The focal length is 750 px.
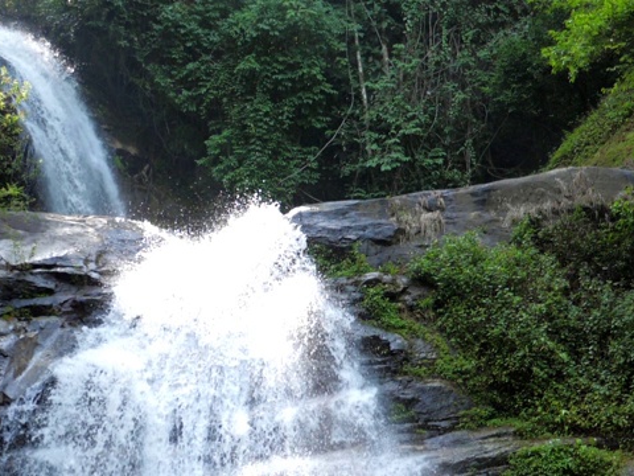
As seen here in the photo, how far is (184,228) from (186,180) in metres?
1.76

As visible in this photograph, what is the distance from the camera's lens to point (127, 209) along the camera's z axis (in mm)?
19325

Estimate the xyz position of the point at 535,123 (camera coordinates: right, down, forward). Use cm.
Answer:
(564, -295, 1961)

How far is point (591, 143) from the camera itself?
54.5 feet

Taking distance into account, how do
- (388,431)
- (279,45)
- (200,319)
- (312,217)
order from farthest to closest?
(279,45) → (312,217) → (200,319) → (388,431)

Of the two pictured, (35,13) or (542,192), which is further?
(35,13)

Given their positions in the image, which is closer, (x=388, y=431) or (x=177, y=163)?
(x=388, y=431)

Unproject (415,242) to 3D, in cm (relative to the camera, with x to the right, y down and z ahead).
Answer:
(172, 8, 1319)

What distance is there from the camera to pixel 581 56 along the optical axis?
36.0 ft

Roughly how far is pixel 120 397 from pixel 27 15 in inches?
674

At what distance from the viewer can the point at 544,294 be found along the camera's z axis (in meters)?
11.0

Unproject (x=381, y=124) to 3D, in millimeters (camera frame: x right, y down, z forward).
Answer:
(1673, -2960, 19664)

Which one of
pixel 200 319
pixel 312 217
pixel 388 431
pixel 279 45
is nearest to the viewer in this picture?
pixel 388 431

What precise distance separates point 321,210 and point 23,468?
22.3 feet

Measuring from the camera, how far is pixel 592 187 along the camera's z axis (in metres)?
13.2

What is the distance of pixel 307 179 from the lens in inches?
752

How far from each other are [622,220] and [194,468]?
7288 mm

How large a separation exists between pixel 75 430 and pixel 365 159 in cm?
1187

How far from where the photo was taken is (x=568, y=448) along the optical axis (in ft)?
27.4

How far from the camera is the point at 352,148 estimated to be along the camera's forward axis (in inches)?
792

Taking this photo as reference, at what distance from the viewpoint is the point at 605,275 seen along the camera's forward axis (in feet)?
39.0

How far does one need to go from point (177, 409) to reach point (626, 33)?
26.1 feet

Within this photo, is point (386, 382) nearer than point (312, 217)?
Yes
